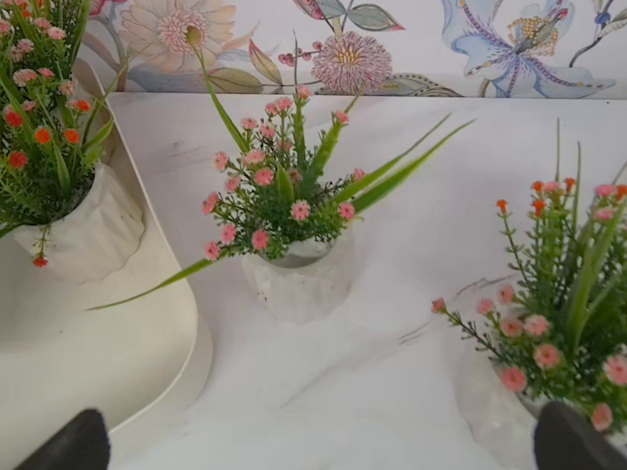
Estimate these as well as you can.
**In the frame, is the white ribbed pot near (94, 239) left or right of the gripper jaws?**
Left

**After the gripper moves 35 centimeters in its pointing direction, are the fingertips beyond the point level with the white ribbed pot near (94, 239)?**
Yes

